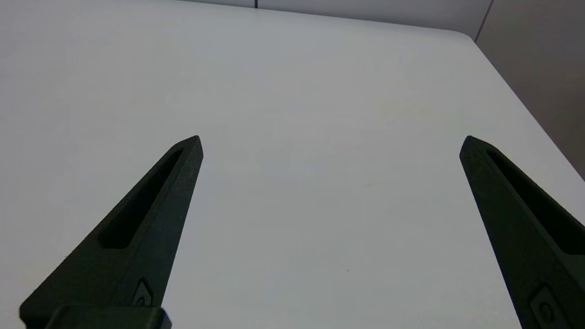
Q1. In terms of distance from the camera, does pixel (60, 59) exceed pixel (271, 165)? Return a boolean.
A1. True

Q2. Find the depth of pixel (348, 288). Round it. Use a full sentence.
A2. In this image, the depth of pixel (348, 288) is roughly 26 centimeters.

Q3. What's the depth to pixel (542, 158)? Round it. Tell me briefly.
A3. Pixel (542, 158) sits 37 centimeters from the camera.

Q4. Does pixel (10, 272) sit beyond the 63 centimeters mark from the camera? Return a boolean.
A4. False

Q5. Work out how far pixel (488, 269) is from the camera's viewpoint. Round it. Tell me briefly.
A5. Measured from the camera, pixel (488, 269) is 27 centimeters away.

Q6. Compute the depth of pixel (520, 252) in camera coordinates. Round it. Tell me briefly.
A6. Pixel (520, 252) lies at roughly 9 centimeters from the camera.

